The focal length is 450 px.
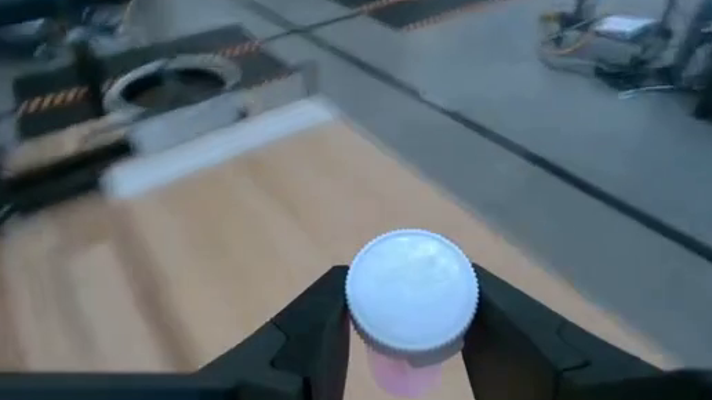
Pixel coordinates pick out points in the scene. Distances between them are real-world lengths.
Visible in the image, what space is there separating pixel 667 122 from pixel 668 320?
4.180 feet

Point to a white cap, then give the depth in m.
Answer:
(411, 288), 0.094 m

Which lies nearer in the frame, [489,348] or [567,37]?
[489,348]

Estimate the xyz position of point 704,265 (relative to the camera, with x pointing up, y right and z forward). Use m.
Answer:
(-0.225, 1.191, 1.493)

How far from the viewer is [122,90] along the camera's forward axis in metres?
0.491

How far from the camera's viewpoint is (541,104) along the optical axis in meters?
2.322

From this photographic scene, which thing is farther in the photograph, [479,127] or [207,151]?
[479,127]

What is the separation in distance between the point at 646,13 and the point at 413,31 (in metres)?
1.433

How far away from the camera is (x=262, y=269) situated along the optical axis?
282 mm

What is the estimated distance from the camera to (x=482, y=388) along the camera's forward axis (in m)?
0.085

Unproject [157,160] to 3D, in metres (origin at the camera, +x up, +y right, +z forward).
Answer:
(0.033, -0.166, 0.374)

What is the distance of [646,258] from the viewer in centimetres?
152.0

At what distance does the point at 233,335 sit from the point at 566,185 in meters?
1.847

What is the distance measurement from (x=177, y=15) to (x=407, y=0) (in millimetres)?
1773

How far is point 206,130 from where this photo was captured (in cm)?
44.3

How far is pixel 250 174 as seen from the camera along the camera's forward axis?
358 millimetres

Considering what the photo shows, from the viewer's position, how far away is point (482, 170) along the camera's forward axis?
1.915 meters

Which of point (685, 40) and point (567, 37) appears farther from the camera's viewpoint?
point (567, 37)
